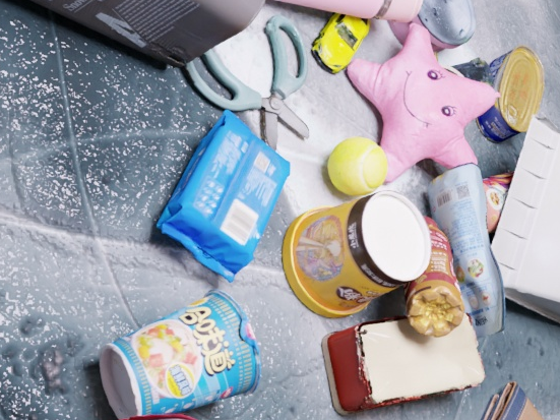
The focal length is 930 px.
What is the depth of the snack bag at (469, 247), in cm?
105.3
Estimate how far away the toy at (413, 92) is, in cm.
111.0
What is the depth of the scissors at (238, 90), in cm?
99.6
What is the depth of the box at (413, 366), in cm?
96.8
